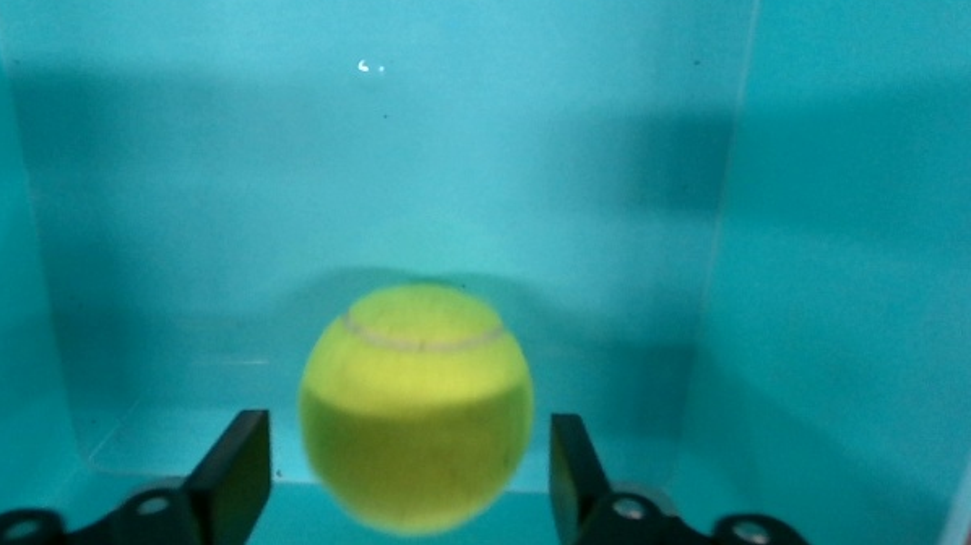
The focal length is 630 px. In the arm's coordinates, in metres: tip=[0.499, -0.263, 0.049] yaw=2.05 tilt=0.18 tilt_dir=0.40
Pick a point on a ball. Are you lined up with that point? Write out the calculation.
Ball: pixel (414, 409)
Where the gripper would land: (416, 417)
Offset right in the image ≈ 0.000 m
Offset up in the image ≈ 0.001 m
Image right, in the arm's axes = (cos(yaw), sin(yaw)) = (cos(2.05), sin(2.05)) = (-0.461, 0.887)
Image up, in the arm's axes = (-sin(yaw), cos(yaw)) = (-0.887, -0.461)
Move = offset right · image right + offset up · image up = 0.000 · (-0.461, 0.887) + 0.001 · (-0.887, -0.461) = (-0.001, 0.000) m
Goal = tip + move = (0.499, -0.263) + (-0.001, 0.000) = (0.498, -0.263) m
Distance to move = √((-0.001)² + 0.000²) = 0.001 m
Lined up (within 0.02 m)? 0.001 < 0.02, so yes
